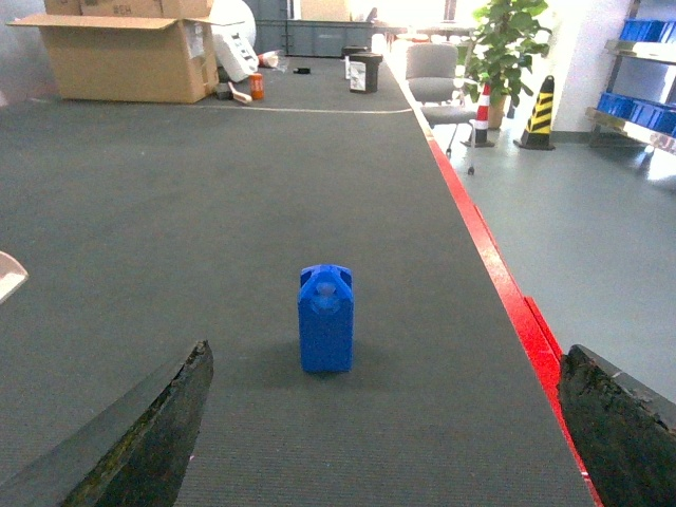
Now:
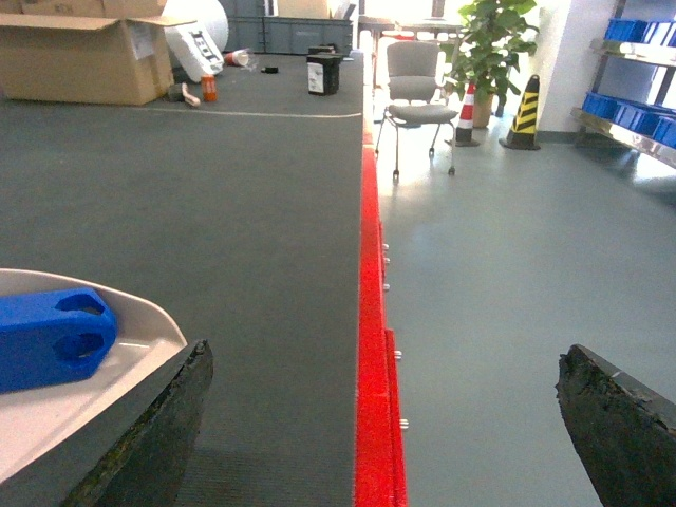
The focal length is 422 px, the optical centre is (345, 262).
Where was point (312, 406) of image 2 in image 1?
[482, 358]
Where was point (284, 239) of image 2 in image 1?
[387, 220]
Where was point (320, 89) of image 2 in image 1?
[362, 87]
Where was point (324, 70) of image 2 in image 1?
[367, 68]
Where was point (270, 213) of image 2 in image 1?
[363, 198]
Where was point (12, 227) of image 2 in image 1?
[126, 211]
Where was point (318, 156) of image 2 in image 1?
[386, 148]
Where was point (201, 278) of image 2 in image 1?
[326, 253]
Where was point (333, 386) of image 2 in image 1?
[493, 342]
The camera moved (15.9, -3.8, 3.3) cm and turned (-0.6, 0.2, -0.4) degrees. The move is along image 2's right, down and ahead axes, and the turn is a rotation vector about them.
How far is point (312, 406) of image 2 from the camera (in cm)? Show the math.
Match in image 1: (482, 358)
Lens distortion: small
Without the rotation = (482, 358) rotated by (0.6, -0.2, 0.4) degrees = (479, 354)
Disparity in x = 479 − 312 = 167 px
Pixels from centre = 479 − 345 = 134 px
Depth = (focal length × move right − pixels from centre × move ahead) ÷ disparity = (422 × 15.9 − 134 × 3.3) ÷ 167 = (6709.8 − 442.2) ÷ 167 = 6267.6 ÷ 167 = 37.5 cm
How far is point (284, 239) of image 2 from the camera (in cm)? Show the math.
Match in image 1: (387, 220)
Lens distortion: small
Without the rotation = (387, 220) rotated by (0.6, -0.2, 0.4) degrees = (386, 216)
Disparity in x = 386 − 284 = 102 px
Pixels from centre = 386 − 345 = 41 px
Depth = (focal length × move right − pixels from centre × move ahead) ÷ disparity = (422 × 15.9 − 41 × 3.3) ÷ 102 = (6709.8 − 135.3) ÷ 102 = 6574.5 ÷ 102 = 64.5 cm
